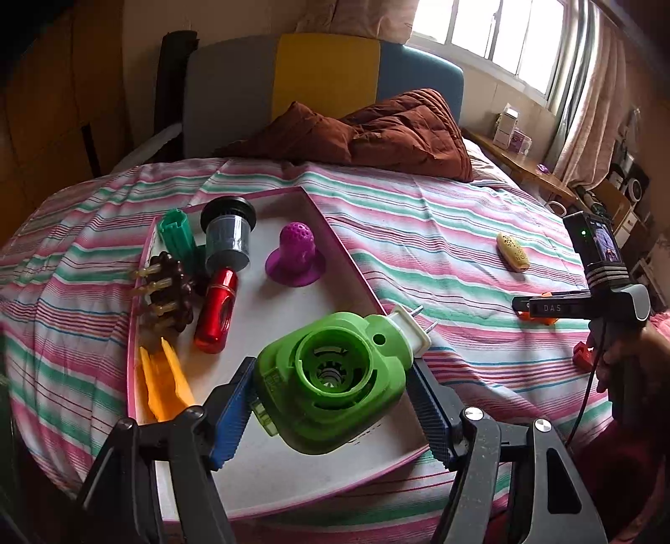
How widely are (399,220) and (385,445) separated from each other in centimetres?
28.2

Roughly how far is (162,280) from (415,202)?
14.39 inches

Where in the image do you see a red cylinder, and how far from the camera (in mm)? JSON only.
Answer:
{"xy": [218, 310], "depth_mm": 181}

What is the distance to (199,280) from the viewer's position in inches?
7.89

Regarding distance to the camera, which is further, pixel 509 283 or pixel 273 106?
pixel 273 106

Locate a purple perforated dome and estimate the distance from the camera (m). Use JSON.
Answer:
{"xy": [296, 255], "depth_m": 0.224}

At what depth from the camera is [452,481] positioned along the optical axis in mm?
131

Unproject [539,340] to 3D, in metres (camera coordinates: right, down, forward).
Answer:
(0.247, 0.057, 0.230)

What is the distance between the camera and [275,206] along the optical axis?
0.30 metres

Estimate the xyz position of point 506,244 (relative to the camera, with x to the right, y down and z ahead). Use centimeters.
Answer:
(26.2, -7.4, 32.0)

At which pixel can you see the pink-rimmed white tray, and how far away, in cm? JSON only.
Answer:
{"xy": [293, 473], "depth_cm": 13.3}

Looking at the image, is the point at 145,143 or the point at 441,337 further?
the point at 145,143

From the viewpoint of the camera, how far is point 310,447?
83 millimetres

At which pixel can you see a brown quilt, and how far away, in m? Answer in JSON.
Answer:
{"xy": [377, 130], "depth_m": 0.435}

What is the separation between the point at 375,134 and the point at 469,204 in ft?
0.71

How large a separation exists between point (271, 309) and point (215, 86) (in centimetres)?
99.5

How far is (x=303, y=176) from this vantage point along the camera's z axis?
1.195ft

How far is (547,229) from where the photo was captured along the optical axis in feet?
1.46

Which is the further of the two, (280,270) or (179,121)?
(179,121)

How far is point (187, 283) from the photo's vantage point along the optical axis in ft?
0.54

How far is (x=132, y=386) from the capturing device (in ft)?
0.42
